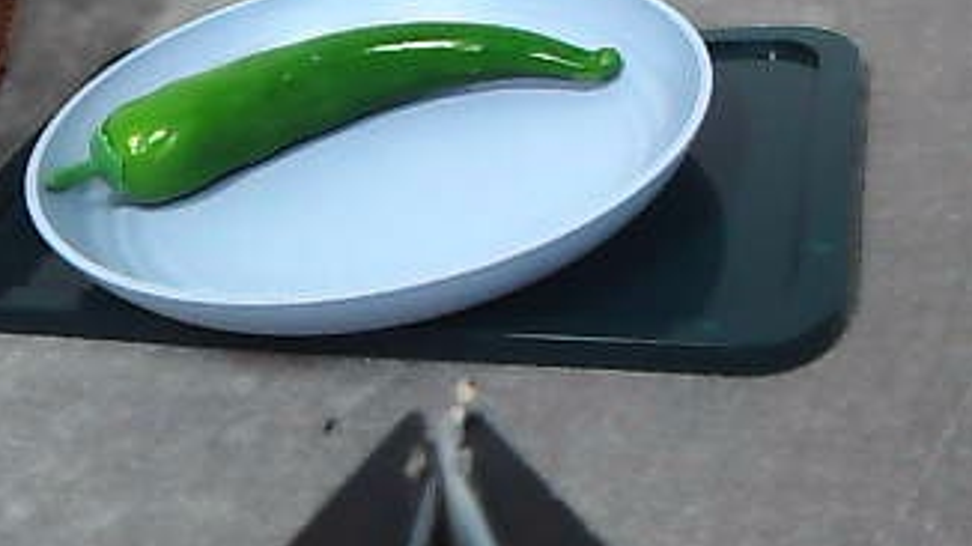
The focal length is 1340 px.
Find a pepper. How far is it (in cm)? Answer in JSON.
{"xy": [335, 93], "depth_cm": 42.1}
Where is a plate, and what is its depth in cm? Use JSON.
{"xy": [418, 225], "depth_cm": 37.8}
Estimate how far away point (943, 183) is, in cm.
36.5
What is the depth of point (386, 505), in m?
0.11
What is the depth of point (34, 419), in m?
0.34
